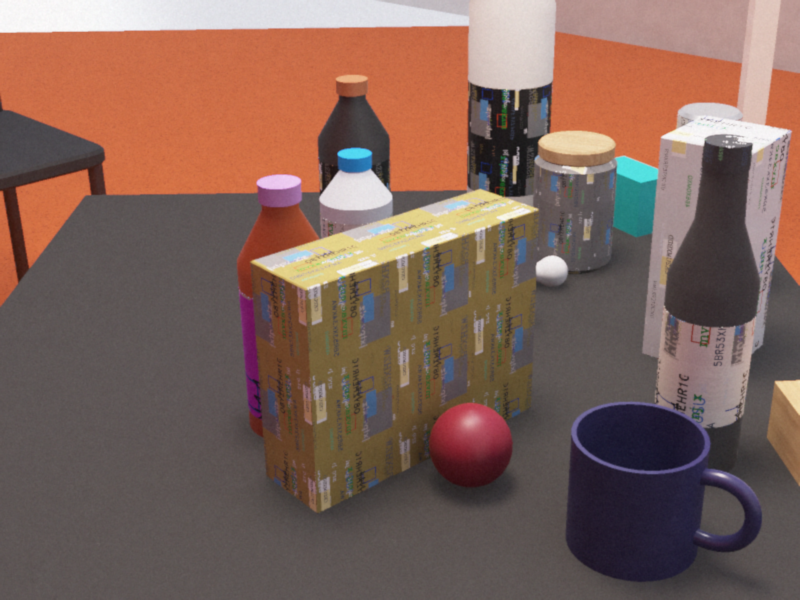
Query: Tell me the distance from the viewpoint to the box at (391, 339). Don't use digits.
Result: Twenty-nine inches
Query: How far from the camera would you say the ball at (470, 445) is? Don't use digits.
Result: Twenty-nine inches
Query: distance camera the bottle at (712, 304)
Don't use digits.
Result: Twenty-eight inches
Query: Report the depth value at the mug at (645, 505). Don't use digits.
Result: Twenty-six inches
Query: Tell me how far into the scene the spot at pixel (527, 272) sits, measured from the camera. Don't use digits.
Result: Thirty-two inches
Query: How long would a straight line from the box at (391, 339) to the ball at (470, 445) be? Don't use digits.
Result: Three inches
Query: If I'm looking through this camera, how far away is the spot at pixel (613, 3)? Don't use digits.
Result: One hundred ninety-four inches
